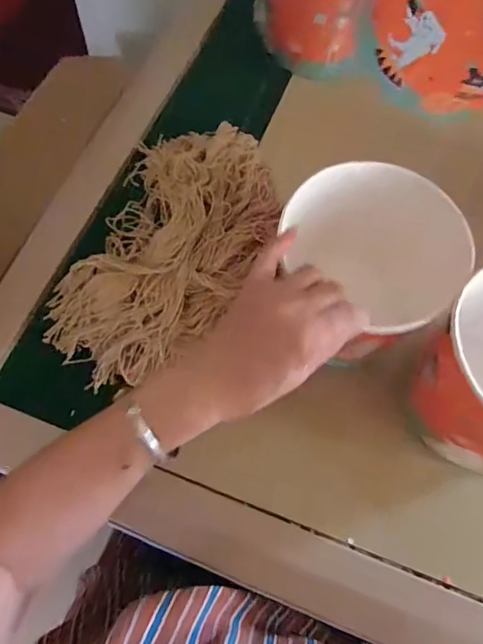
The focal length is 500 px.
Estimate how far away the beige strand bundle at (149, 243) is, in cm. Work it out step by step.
Edge pixels: (251, 135), (89, 386)
Actual span ~ 31.3 cm
Span in the image = sqrt((251 - 89)**2 + (386 - 135)**2) = 299 px
Distance = focal length * actual span / span in the image = 500 * 31.3 / 299 = 52.3 cm
